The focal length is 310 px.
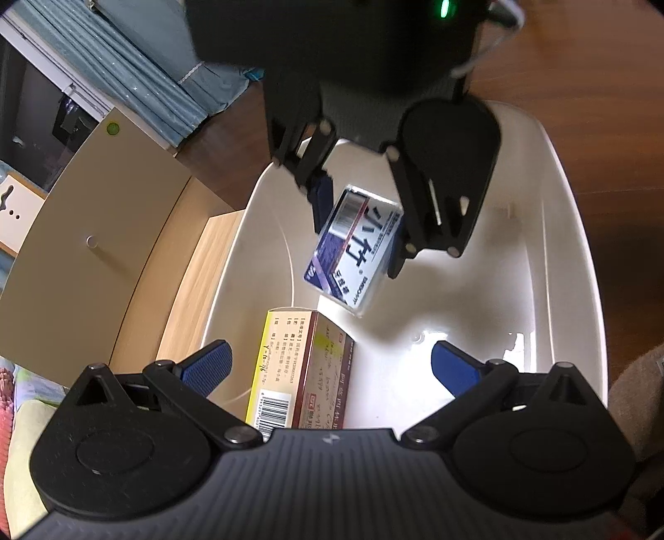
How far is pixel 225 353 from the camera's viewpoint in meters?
0.134

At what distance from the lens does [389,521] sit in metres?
0.035

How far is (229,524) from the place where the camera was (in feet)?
0.112

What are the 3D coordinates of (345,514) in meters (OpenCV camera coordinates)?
(0.002, 0.037, 0.038)

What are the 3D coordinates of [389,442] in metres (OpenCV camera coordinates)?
(0.012, 0.035, 0.056)

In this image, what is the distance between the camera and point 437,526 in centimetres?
3.3

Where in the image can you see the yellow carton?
[307, 365]

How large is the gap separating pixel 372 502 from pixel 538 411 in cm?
4.5

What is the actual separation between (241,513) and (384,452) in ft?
0.097

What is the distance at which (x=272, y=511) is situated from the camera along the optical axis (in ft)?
0.123

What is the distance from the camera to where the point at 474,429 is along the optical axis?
0.056 metres

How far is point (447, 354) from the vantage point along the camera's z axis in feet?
0.405

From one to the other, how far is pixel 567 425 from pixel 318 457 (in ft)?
0.180

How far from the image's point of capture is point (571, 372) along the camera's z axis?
7.4cm
